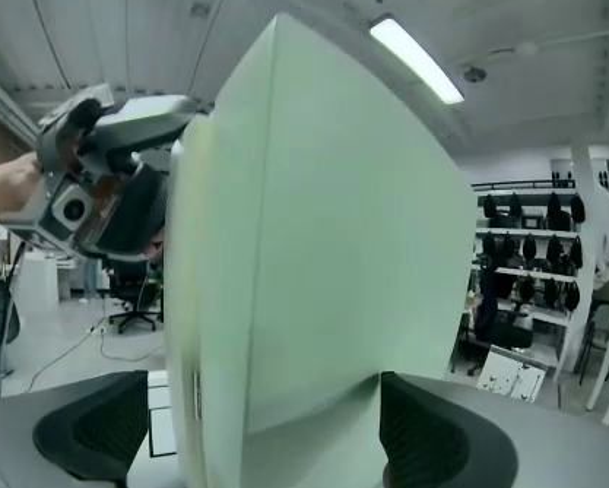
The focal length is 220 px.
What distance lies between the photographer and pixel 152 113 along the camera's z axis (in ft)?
0.345

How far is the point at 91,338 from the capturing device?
5.029 ft

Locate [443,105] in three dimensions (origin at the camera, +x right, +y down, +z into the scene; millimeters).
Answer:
(1615, -1564, 2211)

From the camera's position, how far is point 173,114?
0.107 m

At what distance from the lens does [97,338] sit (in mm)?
1571

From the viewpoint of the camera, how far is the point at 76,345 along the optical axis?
131.6 cm

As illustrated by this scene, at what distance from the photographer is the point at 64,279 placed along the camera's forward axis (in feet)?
7.946

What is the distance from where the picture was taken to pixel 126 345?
1628 millimetres

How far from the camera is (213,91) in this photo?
7.571ft

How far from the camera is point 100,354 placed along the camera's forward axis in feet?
4.410
